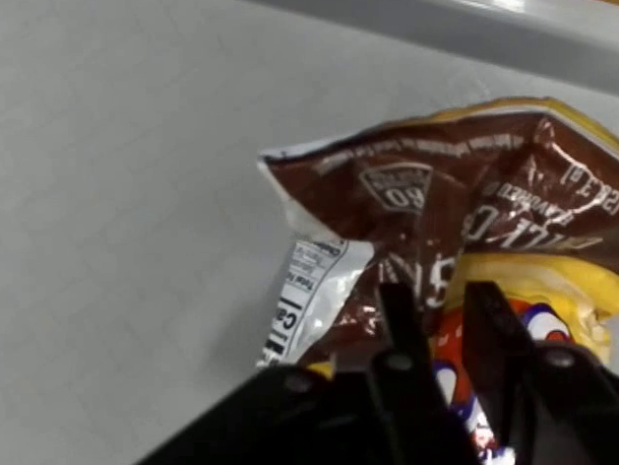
What's the z-distance of the surface at (437, 23) from the camera, in centimeters?
20.4 centimeters.
The surface at (521, 428) from the yellow-and-brown snack bag located at (511, 212), distance, in centimeters?
5.8 centimeters.
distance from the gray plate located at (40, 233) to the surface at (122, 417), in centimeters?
No gray plate in view, so I can't say.
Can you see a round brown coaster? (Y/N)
N.
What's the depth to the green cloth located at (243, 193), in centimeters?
The camera can't see the green cloth from here.
